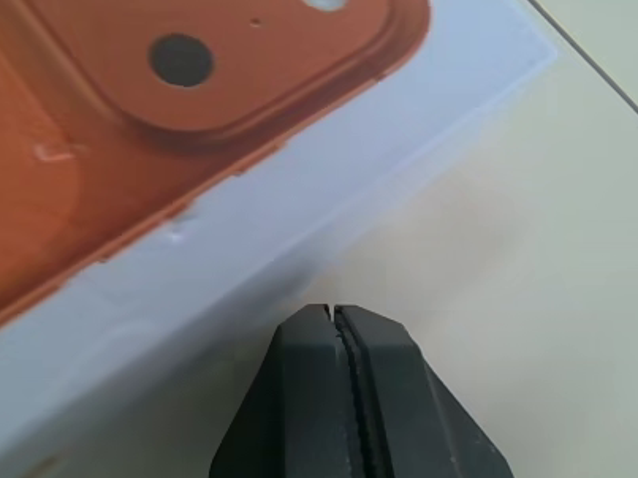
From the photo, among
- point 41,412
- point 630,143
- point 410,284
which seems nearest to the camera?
point 41,412

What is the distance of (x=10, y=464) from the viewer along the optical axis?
0.06m

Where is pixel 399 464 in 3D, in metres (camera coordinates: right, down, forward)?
(0.008, 0.022, 0.061)

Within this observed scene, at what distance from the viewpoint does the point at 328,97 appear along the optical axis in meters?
0.08

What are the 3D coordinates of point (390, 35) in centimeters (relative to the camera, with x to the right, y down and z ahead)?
(0.9, -2.6, 8.2)

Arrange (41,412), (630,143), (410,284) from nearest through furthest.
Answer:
(41,412) < (410,284) < (630,143)

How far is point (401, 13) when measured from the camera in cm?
8.2

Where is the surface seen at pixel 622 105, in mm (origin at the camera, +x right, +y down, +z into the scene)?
(80, -35, 172)

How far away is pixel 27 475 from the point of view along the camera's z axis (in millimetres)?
66

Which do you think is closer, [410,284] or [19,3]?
[19,3]

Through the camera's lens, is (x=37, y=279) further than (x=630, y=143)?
No

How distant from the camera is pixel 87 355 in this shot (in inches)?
2.48

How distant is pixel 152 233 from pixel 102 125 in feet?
0.05

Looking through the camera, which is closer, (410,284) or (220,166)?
(220,166)

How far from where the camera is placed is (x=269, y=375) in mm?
68

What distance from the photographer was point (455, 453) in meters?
0.06

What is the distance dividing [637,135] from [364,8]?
11.6 centimetres

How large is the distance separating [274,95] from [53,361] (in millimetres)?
41

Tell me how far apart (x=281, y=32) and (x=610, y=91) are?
0.406 feet

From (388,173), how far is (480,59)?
0.02m

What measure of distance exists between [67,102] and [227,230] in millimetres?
26

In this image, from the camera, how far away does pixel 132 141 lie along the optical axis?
0.07 metres

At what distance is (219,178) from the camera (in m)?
0.07
